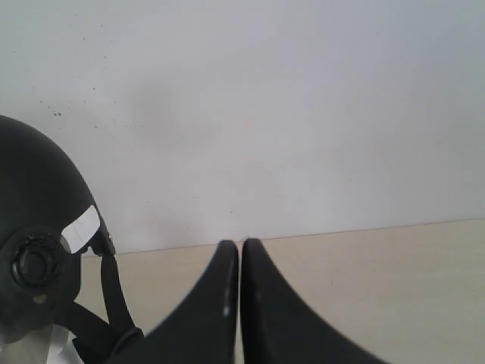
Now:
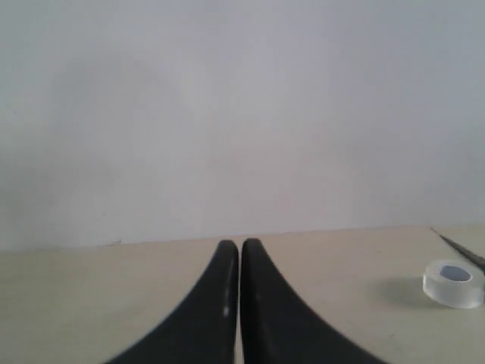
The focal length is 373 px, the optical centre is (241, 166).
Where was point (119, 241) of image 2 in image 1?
[250, 237]
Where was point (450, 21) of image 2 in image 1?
out of view
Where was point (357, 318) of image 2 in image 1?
out of view
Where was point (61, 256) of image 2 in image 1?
[201, 252]
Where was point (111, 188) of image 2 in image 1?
[237, 189]
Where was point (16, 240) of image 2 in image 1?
[161, 239]
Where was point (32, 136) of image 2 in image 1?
[162, 148]
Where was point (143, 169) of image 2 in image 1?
[266, 169]
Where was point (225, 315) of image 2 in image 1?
on the gripper
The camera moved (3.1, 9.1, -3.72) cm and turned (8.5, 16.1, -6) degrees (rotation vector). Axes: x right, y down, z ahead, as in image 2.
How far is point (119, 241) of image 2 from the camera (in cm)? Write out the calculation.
Match in image 1: (250, 237)
Lens distortion: small
Without the rotation = (250, 237) rotated by (-8.5, -16.1, 6) degrees = (130, 295)
Disparity in y = 295 - 241 = 54 px
Pixels from centre = 295 - 166 = 129 px
Depth = (focal length * move down - pixels from centre * move ahead) / disparity = (373 * 9.1 - 129 * (-3.72)) / 54 = (3394.3 - (-479.88)) / 54 = 3874.18 / 54 = 71.7 cm
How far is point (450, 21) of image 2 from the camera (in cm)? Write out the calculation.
Match in image 1: out of view, so can't triangulate
Depth ≈ 61.6 cm
